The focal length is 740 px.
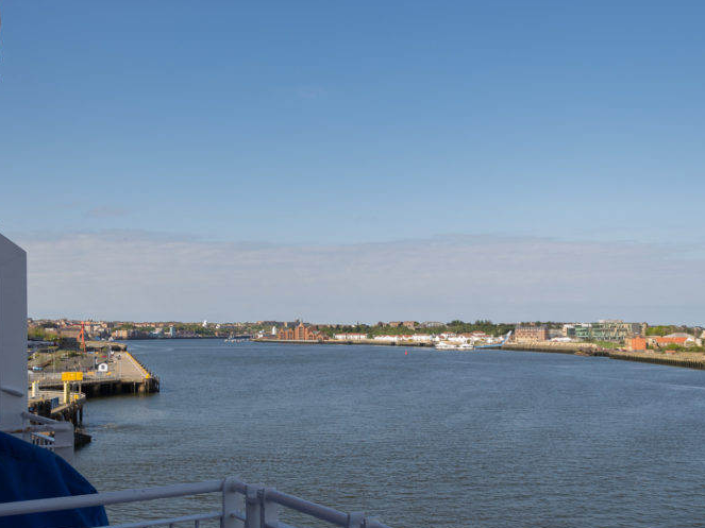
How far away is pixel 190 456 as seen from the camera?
26579 mm

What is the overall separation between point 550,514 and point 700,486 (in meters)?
6.64

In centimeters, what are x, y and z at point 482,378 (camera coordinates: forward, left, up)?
(7108, -1237, -1107)

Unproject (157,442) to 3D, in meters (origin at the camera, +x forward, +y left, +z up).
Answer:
(30.10, 8.16, -7.48)

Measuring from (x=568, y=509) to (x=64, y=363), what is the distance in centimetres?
5878

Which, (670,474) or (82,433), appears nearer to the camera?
(670,474)

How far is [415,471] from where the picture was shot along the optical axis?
2392 cm

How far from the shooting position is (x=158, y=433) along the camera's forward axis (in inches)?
1283

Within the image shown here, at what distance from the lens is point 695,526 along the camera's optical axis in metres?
18.7

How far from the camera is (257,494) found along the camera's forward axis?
311 centimetres

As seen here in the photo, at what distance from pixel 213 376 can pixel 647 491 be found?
180ft

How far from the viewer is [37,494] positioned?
3.06 metres

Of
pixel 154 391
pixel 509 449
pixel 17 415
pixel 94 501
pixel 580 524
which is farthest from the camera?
pixel 154 391

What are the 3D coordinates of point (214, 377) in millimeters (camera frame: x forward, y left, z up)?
(70208, 13430, -11037)

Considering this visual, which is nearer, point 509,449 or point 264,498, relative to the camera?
point 264,498

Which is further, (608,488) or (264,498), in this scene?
(608,488)

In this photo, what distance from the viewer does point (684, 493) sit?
861 inches

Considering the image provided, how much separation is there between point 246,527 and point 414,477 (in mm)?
20730

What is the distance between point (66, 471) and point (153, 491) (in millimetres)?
533

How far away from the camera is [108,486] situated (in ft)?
72.8

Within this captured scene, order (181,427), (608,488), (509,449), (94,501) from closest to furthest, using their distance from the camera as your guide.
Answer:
(94,501), (608,488), (509,449), (181,427)

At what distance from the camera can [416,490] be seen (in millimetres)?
21258

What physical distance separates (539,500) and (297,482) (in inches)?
277
